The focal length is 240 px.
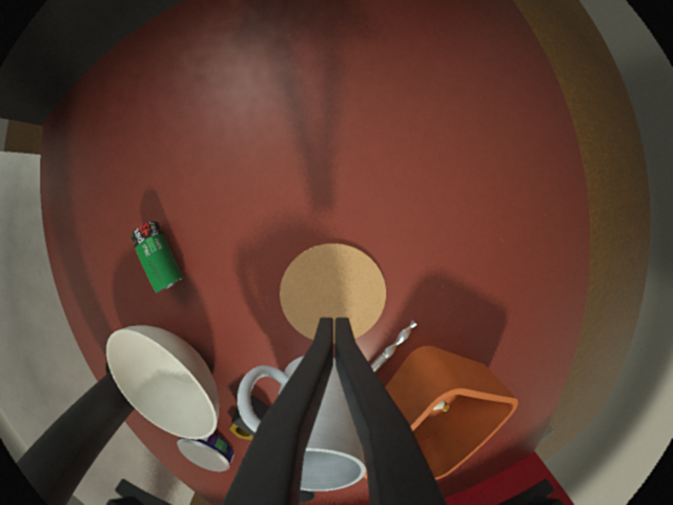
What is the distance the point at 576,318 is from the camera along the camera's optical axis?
23.5 centimetres

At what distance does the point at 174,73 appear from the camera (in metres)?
0.17

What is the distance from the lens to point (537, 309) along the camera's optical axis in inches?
8.89

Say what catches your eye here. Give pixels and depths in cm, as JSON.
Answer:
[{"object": "bin", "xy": [464, 415], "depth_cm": 22.5}, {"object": "mug", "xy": [324, 436], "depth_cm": 12.3}, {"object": "can", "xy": [207, 451], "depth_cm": 20.9}, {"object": "coaster", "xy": [332, 288], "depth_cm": 20.6}, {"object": "bowl", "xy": [164, 380], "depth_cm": 21.6}, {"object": "battery", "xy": [156, 256], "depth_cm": 17.1}]

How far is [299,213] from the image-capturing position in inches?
7.79

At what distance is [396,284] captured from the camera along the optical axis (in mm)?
211

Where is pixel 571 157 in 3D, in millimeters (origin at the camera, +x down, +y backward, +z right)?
(-130, -193, 320)

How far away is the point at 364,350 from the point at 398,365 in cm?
4.3

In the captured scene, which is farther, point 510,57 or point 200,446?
point 200,446

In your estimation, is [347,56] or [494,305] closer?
[347,56]

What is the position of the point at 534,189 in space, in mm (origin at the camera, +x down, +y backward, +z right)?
(-71, -200, 226)

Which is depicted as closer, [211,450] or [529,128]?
[529,128]

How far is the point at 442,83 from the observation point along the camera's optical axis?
17.9 centimetres

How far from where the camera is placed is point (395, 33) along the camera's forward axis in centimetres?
16.8

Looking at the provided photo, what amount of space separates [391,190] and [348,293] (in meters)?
0.10

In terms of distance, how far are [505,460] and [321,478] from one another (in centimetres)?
52.6

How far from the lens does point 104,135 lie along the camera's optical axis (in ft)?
0.56

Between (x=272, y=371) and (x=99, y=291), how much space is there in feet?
0.87
